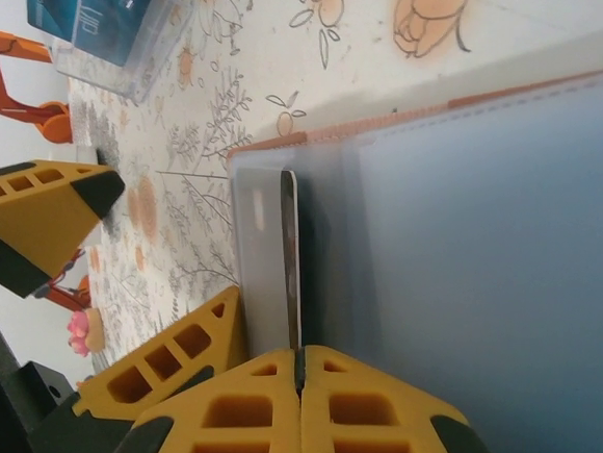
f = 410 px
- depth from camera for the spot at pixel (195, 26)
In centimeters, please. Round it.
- 18 centimeters
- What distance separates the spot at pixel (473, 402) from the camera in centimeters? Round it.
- 8 centimeters
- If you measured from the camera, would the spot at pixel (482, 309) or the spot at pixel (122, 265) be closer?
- the spot at pixel (482, 309)
